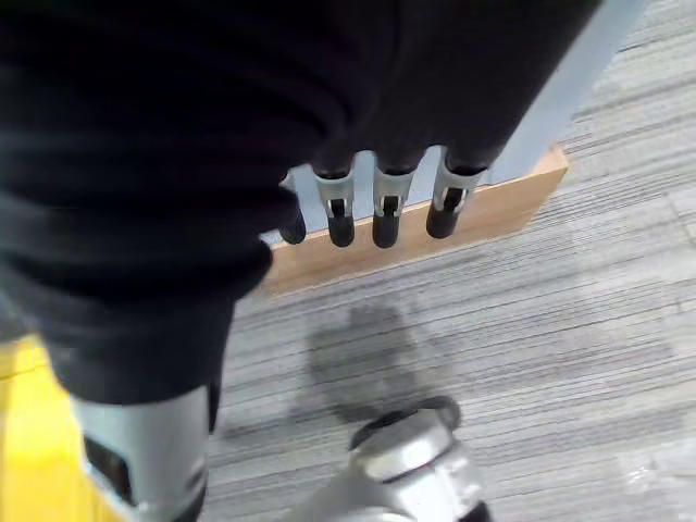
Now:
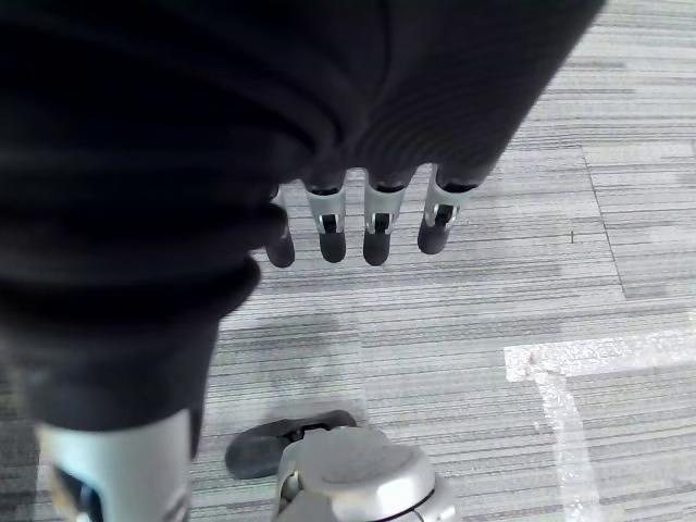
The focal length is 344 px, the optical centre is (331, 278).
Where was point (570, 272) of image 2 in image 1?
[682, 351]
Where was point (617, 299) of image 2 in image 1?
out of view
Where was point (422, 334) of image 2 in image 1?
[521, 447]
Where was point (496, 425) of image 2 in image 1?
out of view
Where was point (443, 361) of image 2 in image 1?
[551, 476]
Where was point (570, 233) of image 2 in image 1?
[674, 301]
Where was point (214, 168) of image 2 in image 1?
on the gripper
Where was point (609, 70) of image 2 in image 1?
[680, 92]
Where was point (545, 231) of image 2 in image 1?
[643, 304]
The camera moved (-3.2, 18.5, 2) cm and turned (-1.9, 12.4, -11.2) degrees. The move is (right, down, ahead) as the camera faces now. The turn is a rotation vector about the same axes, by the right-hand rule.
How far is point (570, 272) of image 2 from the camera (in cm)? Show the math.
Match in image 1: (682, 351)
Lens distortion: small
Corrected for the turn = (682, 351) rotated by (1.9, -12.4, 11.2) degrees = (539, 378)
Disparity in y = 378 − 272 = 106 px
Pixels from centre = 378 − 278 = 100 px
Depth = (focal length × move down − pixels from centre × move ahead) ÷ disparity = (344 × 18.5 − 100 × 2) ÷ 106 = (6364 − 200) ÷ 106 = 6164 ÷ 106 = 58.2 cm
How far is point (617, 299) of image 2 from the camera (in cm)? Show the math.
Match in image 1: out of view, so can't triangulate
Estimated depth ≈ 58.0 cm
